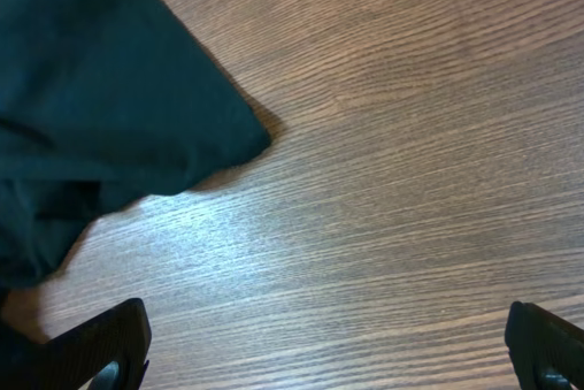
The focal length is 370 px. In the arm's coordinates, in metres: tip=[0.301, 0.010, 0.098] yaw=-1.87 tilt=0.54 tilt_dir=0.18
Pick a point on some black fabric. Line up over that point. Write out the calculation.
Black fabric: at (113, 119)
Where the gripper would land: (391, 256)
Gap right in the image ≈ -0.195 m
Gap up in the image ≈ 0.084 m
Image right, in the arm's axes = (cos(yaw), sin(yaw)) = (cos(-1.87), sin(-1.87)) = (-0.295, -0.956)
Image up, in the arm's axes = (-sin(yaw), cos(yaw)) = (0.956, -0.295)
Move = gap right × image right + gap up × image up = -0.195 × (-0.295, -0.956) + 0.084 × (0.956, -0.295) = (0.138, 0.162) m
Goal = tip + move = (0.301, 0.010) + (0.138, 0.162) = (0.439, 0.172) m
Length of the move = √(0.138² + 0.162²) = 0.213 m
Lined up before moving (within 0.02 m)? 0.213 ≥ 0.02, so no
